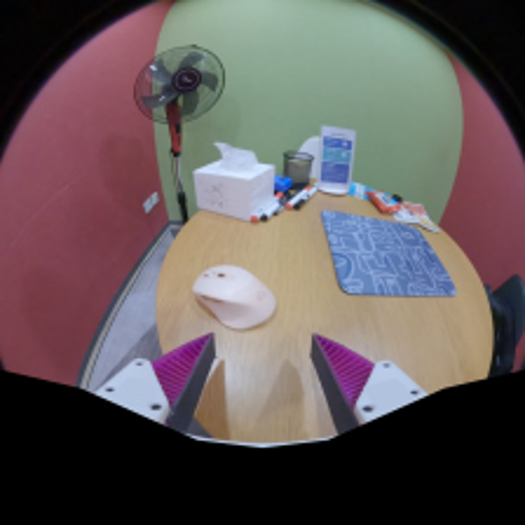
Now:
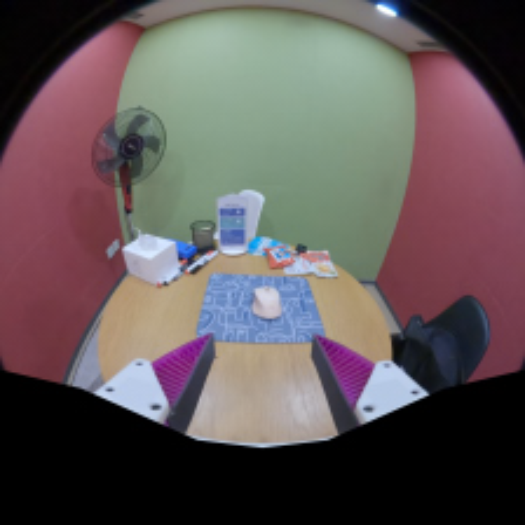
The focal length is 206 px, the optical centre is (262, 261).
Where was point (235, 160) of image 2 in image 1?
[299, 107]
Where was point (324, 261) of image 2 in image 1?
[422, 214]
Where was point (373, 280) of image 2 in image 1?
hidden
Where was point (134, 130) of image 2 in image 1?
[189, 65]
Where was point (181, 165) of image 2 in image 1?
[236, 109]
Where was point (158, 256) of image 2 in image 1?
[256, 179]
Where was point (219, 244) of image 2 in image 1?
[317, 180]
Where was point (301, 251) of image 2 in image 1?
[399, 201]
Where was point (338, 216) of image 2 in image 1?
[401, 178]
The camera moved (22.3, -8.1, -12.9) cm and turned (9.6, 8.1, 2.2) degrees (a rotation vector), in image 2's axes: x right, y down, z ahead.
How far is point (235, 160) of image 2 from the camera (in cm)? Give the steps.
Same point in image 1: (299, 107)
Lens distortion: too large to triangulate
Estimated depth ~ 125.8 cm
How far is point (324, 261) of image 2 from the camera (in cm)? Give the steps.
Same point in image 1: (422, 214)
Lens distortion: too large to triangulate
Estimated depth ~ 73.3 cm
